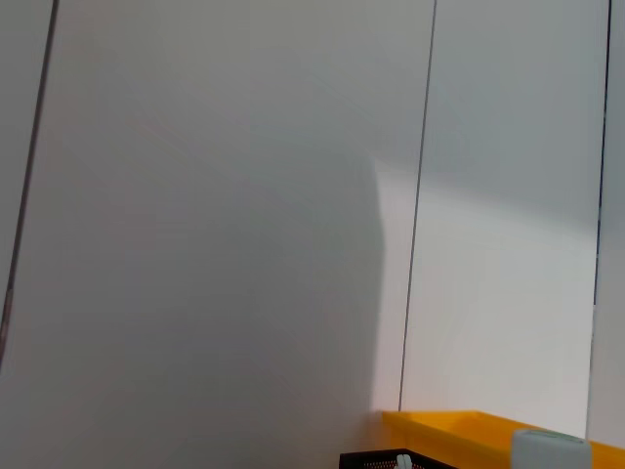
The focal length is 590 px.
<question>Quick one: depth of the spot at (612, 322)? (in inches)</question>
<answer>33.9</answer>
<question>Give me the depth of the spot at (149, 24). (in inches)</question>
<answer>19.0</answer>
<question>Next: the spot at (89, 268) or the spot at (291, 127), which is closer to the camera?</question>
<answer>spot at (89, 268)</answer>
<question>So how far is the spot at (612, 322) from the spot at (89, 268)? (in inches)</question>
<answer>29.0</answer>
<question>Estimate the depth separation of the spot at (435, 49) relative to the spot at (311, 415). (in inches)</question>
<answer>4.6</answer>
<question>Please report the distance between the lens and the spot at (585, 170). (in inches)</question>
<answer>34.4</answer>
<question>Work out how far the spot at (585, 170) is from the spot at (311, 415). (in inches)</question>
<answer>22.5</answer>
